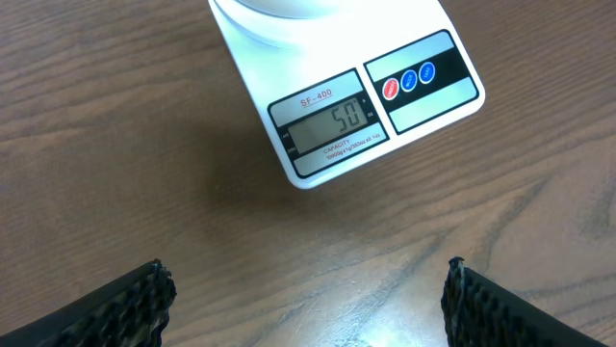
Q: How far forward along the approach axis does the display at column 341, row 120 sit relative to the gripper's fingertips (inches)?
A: 5.4
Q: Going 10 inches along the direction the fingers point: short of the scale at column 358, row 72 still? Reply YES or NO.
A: NO.
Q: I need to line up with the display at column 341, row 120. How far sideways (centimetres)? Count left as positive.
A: -2.1
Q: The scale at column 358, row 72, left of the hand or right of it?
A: right
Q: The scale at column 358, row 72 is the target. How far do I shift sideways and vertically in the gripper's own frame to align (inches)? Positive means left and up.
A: (-1.3, 1.6)
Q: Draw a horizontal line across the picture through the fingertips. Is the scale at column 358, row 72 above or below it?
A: Above.
